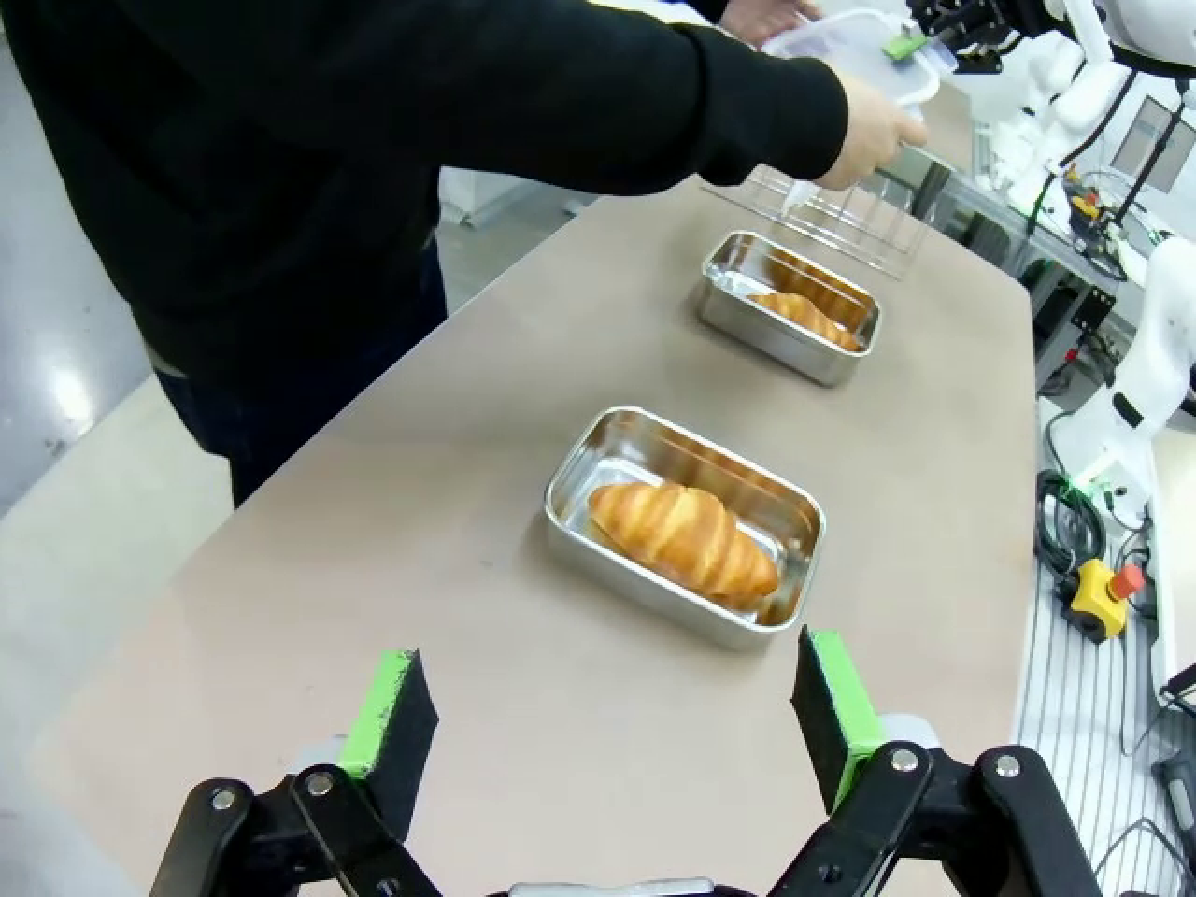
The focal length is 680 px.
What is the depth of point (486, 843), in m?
0.343
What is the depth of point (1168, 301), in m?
0.657
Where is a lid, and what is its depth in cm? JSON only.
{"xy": [849, 42], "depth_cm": 47.6}
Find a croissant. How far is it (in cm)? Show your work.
Pixel: (669, 527)
Opposite edges: (598, 488), (777, 582)
Apparent span = √((777 − 598)² + (582 − 488)²) = 202 px
Real span ≈ 14.5 cm
Distance = focal length × real span / apparent span = 680 × 14.5 / 202 = 48.8 cm
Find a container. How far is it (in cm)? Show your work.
Pixel: (628, 447)
Opposite edges: (646, 606), (726, 450)
Apparent span = √((726 − 646)² + (606 − 450)²) = 175 px
Real span ≈ 12.7 cm
Distance = focal length × real span / apparent span = 680 × 12.7 / 175 = 49.3 cm
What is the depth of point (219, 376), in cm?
51.4
